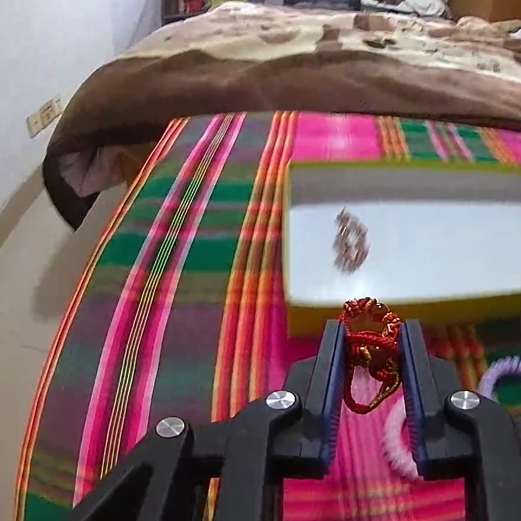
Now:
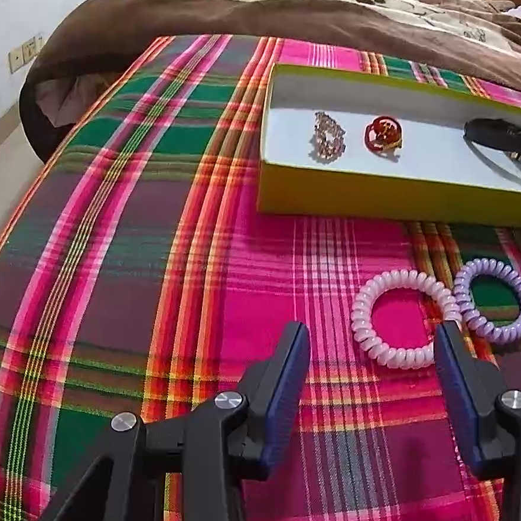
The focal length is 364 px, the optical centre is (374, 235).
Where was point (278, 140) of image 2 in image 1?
[302, 248]
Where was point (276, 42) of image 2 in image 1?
[290, 117]
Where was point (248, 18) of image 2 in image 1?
[261, 79]
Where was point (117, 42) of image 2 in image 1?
[133, 113]
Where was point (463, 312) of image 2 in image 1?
hidden
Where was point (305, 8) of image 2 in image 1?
[316, 61]
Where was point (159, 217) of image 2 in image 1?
[198, 347]
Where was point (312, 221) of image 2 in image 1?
hidden
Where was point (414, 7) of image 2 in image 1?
[425, 45]
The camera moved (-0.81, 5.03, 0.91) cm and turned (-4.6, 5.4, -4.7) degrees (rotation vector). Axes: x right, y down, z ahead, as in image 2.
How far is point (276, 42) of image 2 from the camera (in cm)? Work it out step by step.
Match in image 1: (290, 117)
Lens distortion: too large to triangulate
Depth by eye ≈ 39.0 cm
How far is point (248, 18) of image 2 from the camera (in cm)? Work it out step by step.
Match in image 1: (261, 79)
Lens distortion: too large to triangulate
Depth by eye ≈ 61.6 cm
